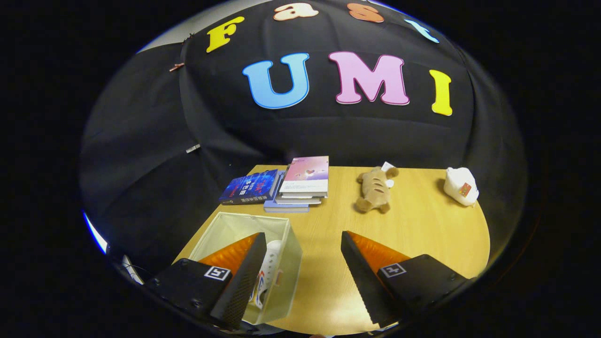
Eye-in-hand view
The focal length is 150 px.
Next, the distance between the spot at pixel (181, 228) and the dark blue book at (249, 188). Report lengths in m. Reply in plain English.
My estimate is 0.632 meters.
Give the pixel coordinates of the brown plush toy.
(374, 190)
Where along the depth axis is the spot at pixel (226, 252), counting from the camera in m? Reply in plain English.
Estimated at 0.096 meters.
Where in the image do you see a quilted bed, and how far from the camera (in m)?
I'd need a view that shows the quilted bed, and this one doesn't.
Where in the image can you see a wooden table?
(422, 234)
